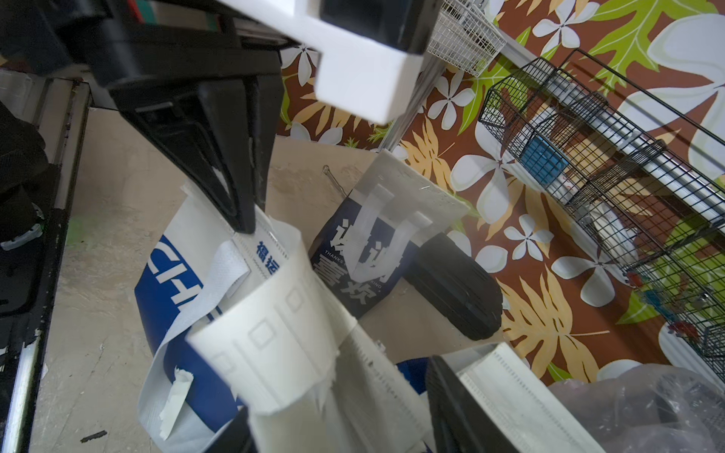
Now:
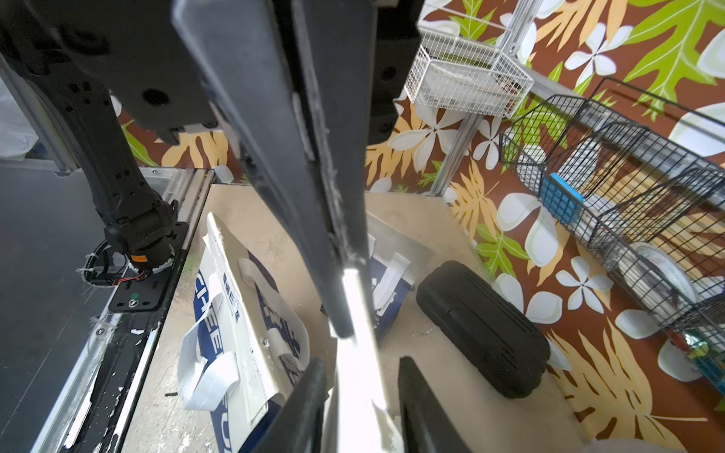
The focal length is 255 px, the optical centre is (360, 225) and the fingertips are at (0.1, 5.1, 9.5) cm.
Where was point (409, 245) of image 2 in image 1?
[440, 203]
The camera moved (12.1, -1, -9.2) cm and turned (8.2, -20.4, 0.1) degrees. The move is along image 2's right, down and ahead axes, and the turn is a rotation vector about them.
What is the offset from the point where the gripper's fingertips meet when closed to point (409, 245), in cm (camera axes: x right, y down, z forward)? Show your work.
In image 1: (440, 203)
Lens distortion: small
Without the rotation = (440, 203) rotated by (-8.2, 20.4, -0.1) degrees = (558, 239)
Shift in x = 558 - 409 = 149 px
Pixels from centre = 558 - 360 = 198 px
Depth = (focal length × move right - pixels from centre × move ahead) / shift = (255 × 12.1 - 198 × (-9.2)) / 149 = (3085.5 - (-1821.6)) / 149 = 4907.1 / 149 = 32.9 cm
Right of the camera ≈ 6.3 cm
Down from the camera ≈ 2.3 cm
From the fingertips = (right, down, depth) - fingertips = (6.3, 2.3, 32.9) - (0.1, 5.1, 9.5) = (6.2, -2.8, 23.4) cm
Between the fingers? no
